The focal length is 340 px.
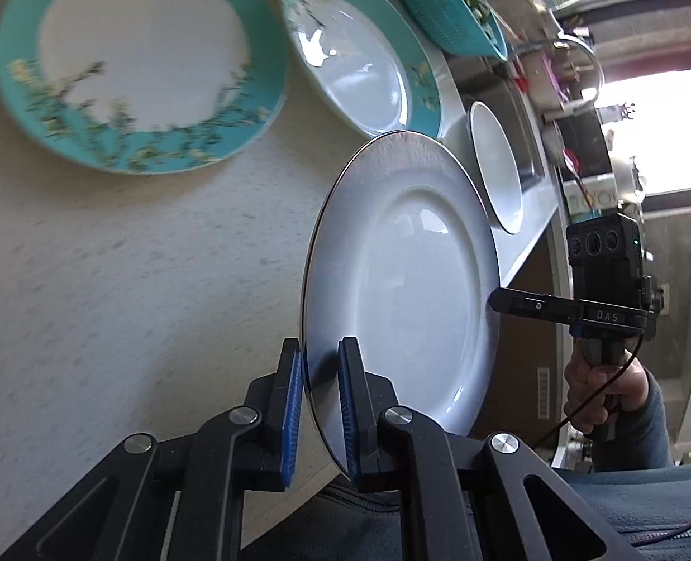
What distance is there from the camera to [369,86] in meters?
0.257

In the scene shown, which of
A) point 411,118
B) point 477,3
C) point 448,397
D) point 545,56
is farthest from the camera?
point 545,56

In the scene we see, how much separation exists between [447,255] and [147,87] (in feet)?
0.600

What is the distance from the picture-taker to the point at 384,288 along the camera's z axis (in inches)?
5.72

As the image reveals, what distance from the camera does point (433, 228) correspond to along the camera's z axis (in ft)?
0.569

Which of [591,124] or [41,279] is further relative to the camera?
[591,124]

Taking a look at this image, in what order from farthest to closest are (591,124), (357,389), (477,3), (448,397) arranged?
(591,124) > (477,3) > (448,397) > (357,389)

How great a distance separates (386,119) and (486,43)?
0.837ft

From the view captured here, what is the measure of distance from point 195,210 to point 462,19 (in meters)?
0.419

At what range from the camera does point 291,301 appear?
0.649ft

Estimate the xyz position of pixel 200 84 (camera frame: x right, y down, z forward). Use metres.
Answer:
(-0.077, -0.106, 0.153)

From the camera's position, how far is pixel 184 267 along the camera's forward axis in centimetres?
15.2

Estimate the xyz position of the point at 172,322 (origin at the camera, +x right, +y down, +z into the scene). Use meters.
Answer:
(-0.080, 0.020, 0.145)

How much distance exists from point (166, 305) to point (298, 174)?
11.5 centimetres

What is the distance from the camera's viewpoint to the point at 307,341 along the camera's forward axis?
0.376ft

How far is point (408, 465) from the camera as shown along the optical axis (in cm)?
6.1

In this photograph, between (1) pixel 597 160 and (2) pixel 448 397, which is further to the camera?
(1) pixel 597 160

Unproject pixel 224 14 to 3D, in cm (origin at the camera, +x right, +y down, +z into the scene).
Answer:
(-7.3, -16.9, 16.1)

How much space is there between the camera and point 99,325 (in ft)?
0.392

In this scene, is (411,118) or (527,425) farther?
(527,425)

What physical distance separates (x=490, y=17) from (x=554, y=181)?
90.8 cm

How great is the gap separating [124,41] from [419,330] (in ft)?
0.706

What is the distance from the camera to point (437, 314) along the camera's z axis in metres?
0.179
